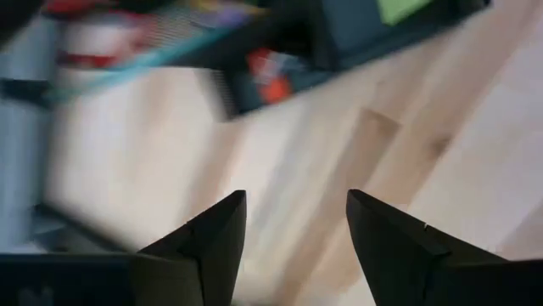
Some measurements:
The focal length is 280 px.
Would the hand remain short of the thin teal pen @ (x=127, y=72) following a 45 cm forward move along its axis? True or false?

False.

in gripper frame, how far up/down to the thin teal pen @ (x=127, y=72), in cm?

4.0 cm up.

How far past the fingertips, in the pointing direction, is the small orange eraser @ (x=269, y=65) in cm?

15.3 cm.

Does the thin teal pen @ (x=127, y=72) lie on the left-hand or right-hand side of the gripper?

Left.

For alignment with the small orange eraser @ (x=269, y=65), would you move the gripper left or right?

Left.

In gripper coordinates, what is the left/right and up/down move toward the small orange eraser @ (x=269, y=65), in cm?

1.4 cm left and 4.7 cm up.

